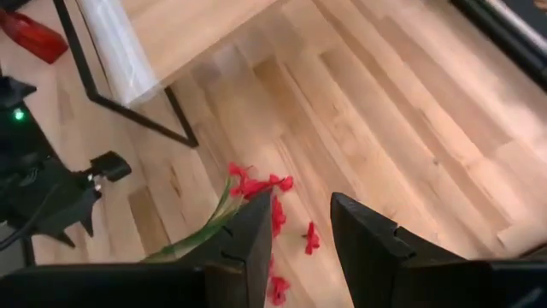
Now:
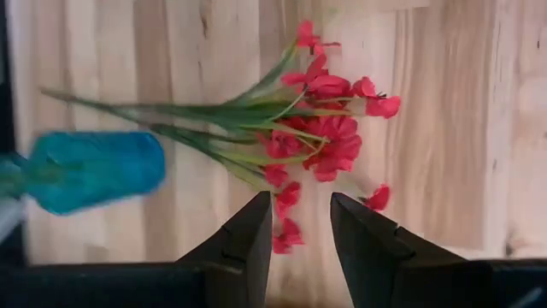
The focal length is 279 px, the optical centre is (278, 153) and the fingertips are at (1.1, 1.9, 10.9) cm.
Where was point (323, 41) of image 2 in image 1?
[245, 167]
